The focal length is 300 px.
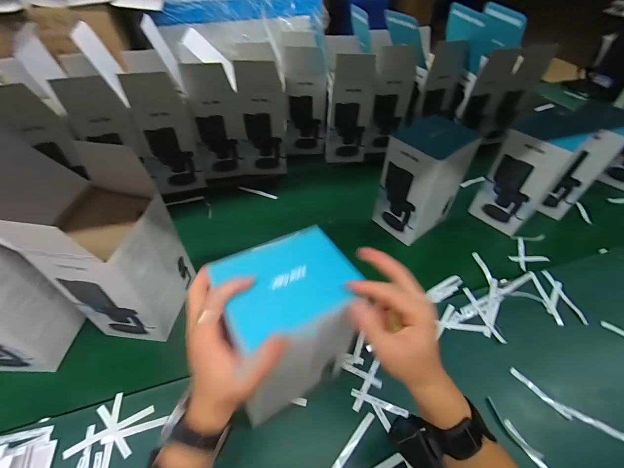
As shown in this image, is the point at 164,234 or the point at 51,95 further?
the point at 51,95

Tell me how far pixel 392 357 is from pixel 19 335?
0.525m

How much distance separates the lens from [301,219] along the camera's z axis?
75.3 centimetres

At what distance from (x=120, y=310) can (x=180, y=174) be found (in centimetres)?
41.2

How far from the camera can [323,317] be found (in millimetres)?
321

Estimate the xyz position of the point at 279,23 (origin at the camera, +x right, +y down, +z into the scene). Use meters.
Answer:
(-0.139, -0.902, 1.292)

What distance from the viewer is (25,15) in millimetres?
970

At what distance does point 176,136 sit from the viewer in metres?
0.710

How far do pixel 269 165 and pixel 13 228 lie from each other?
0.574 m

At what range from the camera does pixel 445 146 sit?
0.560 meters

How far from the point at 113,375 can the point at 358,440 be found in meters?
0.569

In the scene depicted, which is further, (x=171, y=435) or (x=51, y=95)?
(x=51, y=95)

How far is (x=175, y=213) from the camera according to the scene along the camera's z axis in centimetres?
73.8

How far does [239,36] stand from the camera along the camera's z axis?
129.1cm

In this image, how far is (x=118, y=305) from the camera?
1.470 ft

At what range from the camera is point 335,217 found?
29.16 inches

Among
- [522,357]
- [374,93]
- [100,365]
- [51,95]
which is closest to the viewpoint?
[522,357]

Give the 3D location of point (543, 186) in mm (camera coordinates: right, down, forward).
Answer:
(469, -97, 612)

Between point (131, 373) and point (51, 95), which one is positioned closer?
point (51, 95)

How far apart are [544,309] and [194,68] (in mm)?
854

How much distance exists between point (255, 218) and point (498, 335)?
577 mm

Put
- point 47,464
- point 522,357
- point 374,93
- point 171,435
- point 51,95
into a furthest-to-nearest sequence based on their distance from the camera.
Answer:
point 374,93 > point 51,95 > point 522,357 > point 47,464 > point 171,435

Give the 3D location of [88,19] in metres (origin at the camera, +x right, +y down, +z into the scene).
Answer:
(-0.740, -0.710, 0.998)
